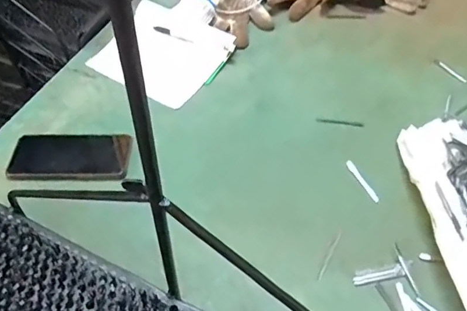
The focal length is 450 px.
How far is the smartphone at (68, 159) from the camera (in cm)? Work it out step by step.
Edge pixels: (11, 156), (129, 156)
Physical span parallel to the image plane: about 16.6 cm
Span in pixels = 129 - 11 = 118 px
Depth = focal length * physical span / span in pixels = 450 * 16.6 / 118 = 63.3 cm
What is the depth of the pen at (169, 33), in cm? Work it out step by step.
Edge pixels: (153, 27), (193, 41)
Physical span parallel to the image plane: about 7.4 cm
Span in pixels = sqrt((193 - 153)^2 + (41 - 27)^2) = 42 px
Depth = focal length * physical span / span in pixels = 450 * 7.4 / 42 = 79.3 cm
